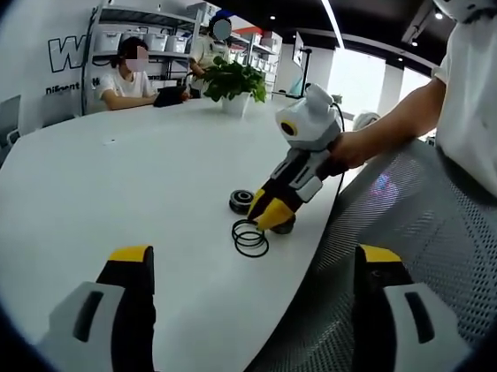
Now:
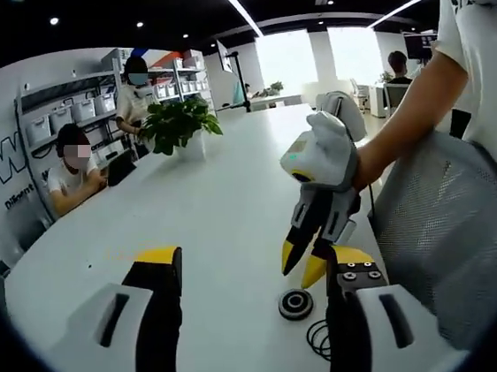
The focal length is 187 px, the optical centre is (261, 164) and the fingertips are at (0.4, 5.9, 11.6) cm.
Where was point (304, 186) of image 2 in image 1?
[291, 147]
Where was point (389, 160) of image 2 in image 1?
[370, 152]
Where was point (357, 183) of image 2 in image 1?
[334, 151]
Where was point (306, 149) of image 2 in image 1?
[297, 106]
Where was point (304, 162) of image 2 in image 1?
[292, 114]
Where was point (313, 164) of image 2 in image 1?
[299, 119]
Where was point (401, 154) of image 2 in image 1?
[381, 151]
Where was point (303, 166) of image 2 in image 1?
[291, 118]
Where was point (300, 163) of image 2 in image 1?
[288, 115]
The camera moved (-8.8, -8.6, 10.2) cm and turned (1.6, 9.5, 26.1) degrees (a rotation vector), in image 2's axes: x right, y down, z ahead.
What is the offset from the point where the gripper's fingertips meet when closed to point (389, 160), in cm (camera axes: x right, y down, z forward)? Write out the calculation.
Match in image 1: (370, 152)
Lens distortion: too large to triangulate
Estimated depth ≈ 22.9 cm
Right of the camera ≈ 18.9 cm
Down from the camera ≈ -0.5 cm
Offset = (right, down, depth) - fingertips = (18.9, -0.5, 22.9) - (0.4, 5.9, 11.6) = (18.5, -6.4, 11.3) cm
Between the fingers? no
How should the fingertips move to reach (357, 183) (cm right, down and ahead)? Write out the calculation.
Match in image 1: (334, 151)
Lens distortion: too large to triangulate
Estimated depth ≈ 22.7 cm
Right of the camera ≈ 12.9 cm
Down from the camera ≈ 2.6 cm
Offset = (right, down, depth) - fingertips = (12.9, 2.6, 22.7) - (0.4, 5.9, 11.6) = (12.5, -3.3, 11.1) cm
Between the fingers? no
